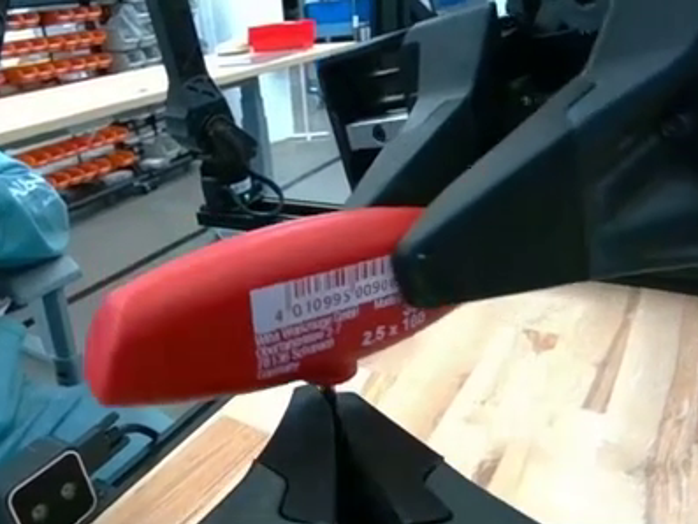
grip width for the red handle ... 0.9 inches
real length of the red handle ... 1.9 inches
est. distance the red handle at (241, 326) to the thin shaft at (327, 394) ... 1.0 inches
